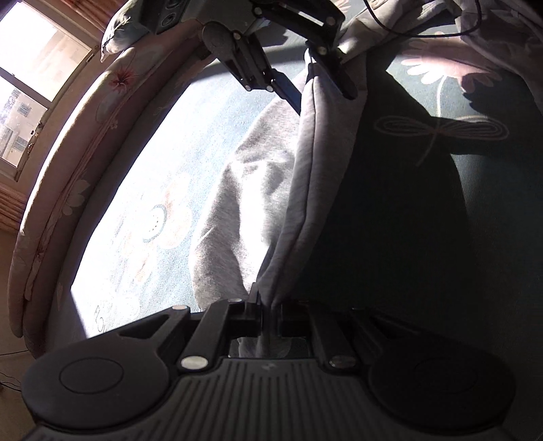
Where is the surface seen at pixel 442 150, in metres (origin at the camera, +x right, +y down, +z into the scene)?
(0.141, -0.065, 0.166)

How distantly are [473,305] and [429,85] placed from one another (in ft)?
0.682

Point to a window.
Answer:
(26, 84)

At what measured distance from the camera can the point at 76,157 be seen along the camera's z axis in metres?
0.562

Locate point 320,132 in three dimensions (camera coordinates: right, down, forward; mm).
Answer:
(33, -63, 154)

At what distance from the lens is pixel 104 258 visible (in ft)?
1.328

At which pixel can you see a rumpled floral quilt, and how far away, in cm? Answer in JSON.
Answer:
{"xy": [457, 68], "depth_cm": 17.5}

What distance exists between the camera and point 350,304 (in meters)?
0.166

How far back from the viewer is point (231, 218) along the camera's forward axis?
0.632ft

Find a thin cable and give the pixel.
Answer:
[425,37]

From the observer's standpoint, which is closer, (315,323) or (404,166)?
(315,323)

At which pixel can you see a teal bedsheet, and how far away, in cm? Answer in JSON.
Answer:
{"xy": [152, 169], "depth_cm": 41.4}

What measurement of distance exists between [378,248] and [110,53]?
1040 mm

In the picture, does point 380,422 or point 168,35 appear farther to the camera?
point 168,35

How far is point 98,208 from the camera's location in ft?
1.709

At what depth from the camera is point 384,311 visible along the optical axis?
5.98 inches

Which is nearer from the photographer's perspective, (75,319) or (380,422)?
(380,422)

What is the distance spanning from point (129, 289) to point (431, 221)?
367 mm

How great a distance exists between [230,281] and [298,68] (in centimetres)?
30.5

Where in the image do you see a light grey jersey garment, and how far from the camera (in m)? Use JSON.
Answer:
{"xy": [237, 203], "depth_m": 0.202}

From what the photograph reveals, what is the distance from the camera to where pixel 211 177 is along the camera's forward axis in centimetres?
30.5

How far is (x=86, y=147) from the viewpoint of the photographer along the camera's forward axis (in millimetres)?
571
